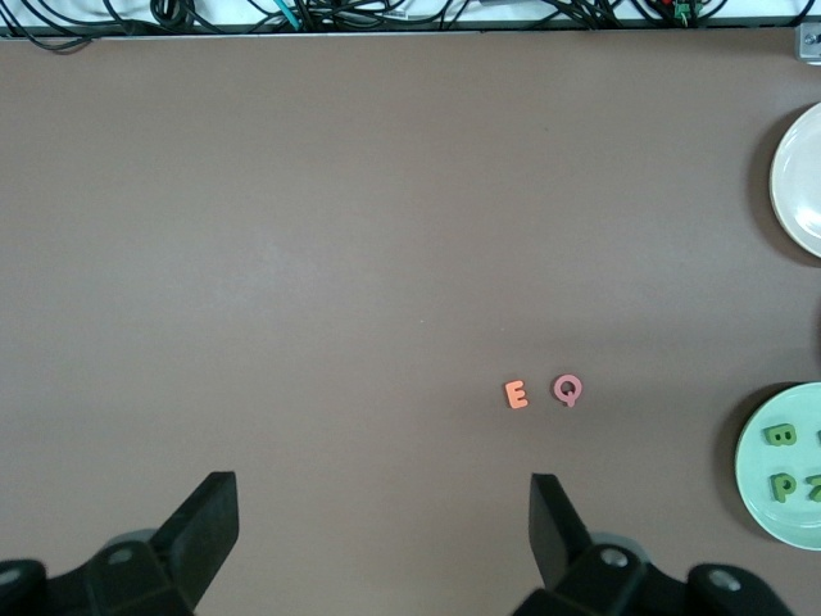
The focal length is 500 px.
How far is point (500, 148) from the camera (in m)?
0.602
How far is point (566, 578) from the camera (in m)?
0.099
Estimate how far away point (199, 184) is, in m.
0.608
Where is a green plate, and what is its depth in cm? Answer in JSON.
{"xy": [779, 443], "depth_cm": 59.1}
